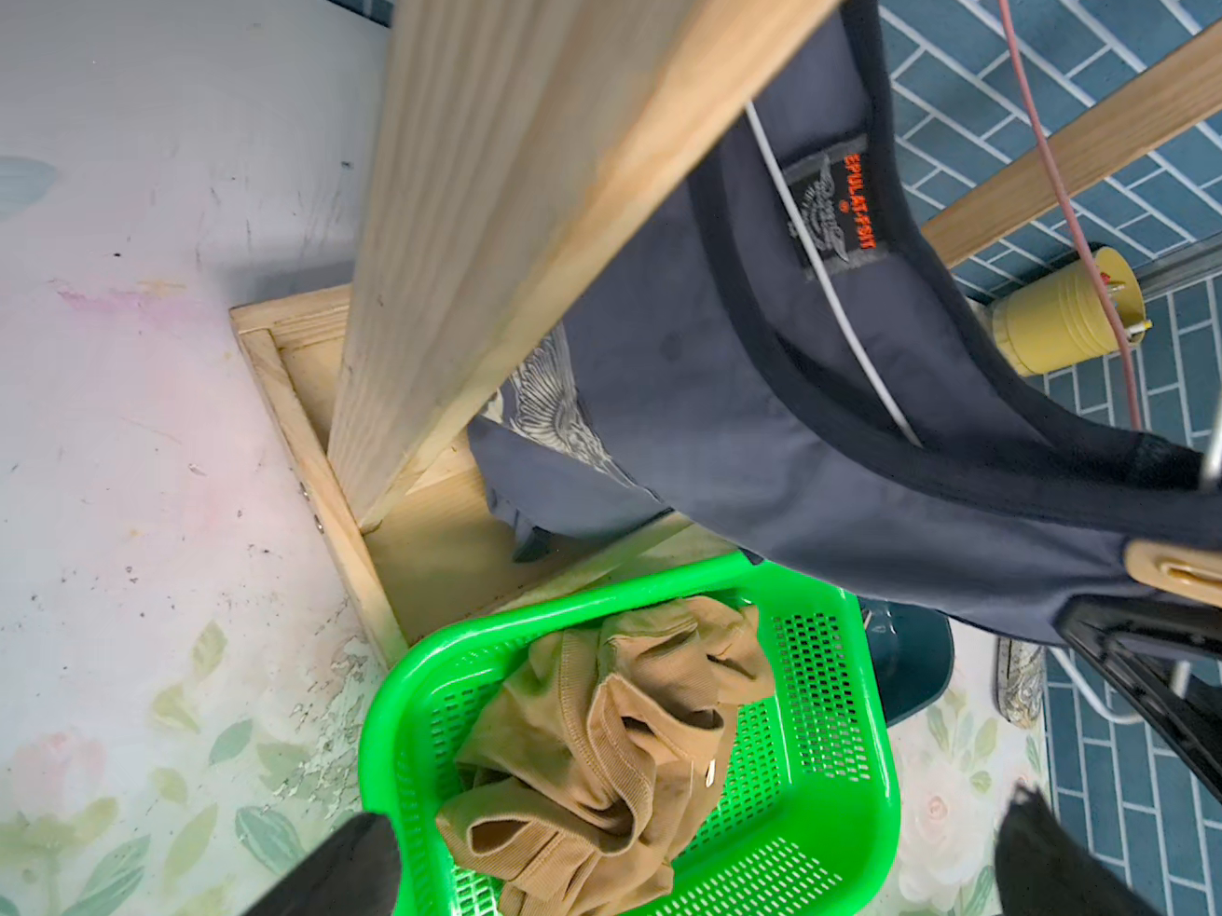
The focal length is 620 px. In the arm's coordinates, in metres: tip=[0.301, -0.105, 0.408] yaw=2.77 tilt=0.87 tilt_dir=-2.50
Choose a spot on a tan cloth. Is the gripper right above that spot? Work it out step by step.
Tan cloth: at (597, 750)
Spot straight below the gripper: (401, 680)
Offset right in the picture ≈ 0.115 m
Offset up in the picture ≈ -0.043 m
Picture right, in the arm's axes = (cos(yaw), sin(yaw)) = (cos(2.77), sin(2.77)) = (-0.932, 0.363)
Picture up, in the arm's axes = (-sin(yaw), cos(yaw)) = (-0.363, -0.932)
Move = offset right × picture right + offset up × picture up = 0.115 × (-0.932, 0.363) + (-0.043) × (-0.363, -0.932) = (-0.092, 0.082) m
Goal = tip + move = (0.301, -0.105) + (-0.092, 0.082) = (0.209, -0.023) m
Length of the move = √((-0.092)² + 0.082²) = 0.123 m
Lined up (within 0.02 m)? 0.123 ≥ 0.02, so no
